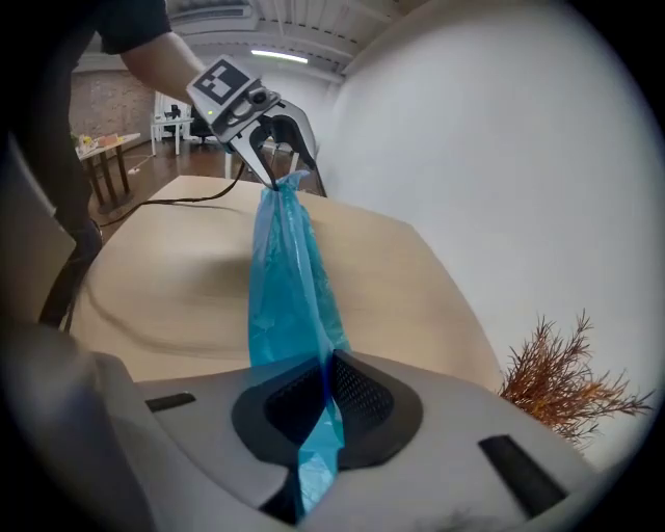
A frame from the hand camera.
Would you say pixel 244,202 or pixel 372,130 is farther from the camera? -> Pixel 372,130
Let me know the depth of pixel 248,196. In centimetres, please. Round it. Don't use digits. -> Forty centimetres
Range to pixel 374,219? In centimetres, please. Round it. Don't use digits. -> Fifty-nine centimetres
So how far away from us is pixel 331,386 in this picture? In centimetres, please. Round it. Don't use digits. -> Ten centimetres
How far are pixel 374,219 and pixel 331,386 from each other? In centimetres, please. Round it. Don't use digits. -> Fifty-nine centimetres
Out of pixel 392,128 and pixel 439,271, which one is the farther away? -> Pixel 392,128
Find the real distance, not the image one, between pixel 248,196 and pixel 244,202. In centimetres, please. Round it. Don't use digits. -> Four centimetres
